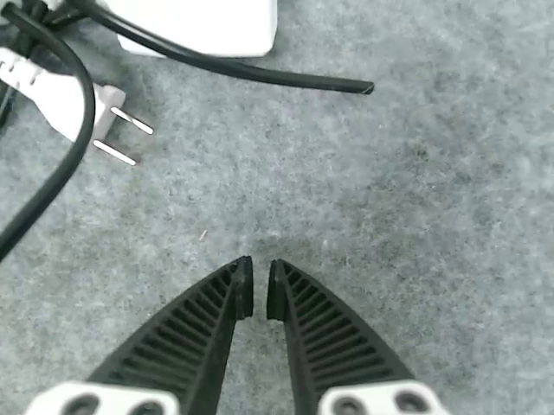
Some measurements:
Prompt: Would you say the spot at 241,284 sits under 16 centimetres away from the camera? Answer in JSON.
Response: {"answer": true}

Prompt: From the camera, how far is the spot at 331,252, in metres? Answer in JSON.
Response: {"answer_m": 0.142}

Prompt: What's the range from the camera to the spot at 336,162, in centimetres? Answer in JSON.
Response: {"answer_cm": 14.5}

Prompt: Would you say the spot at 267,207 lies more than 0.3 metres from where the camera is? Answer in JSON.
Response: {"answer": false}

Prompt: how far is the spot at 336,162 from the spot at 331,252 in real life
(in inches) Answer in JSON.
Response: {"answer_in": 1.3}

